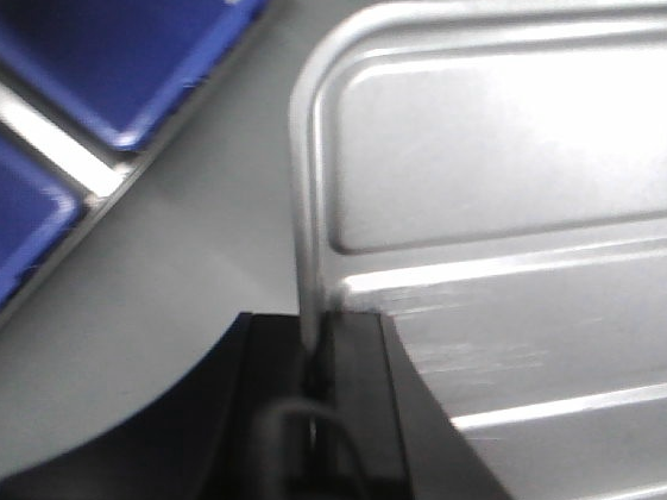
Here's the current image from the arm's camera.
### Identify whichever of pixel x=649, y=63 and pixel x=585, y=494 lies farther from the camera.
pixel x=585, y=494

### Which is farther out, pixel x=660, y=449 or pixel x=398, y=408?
pixel x=660, y=449

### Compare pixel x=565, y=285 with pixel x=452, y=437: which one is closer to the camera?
pixel x=452, y=437

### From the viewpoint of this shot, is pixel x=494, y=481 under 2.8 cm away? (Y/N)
N.

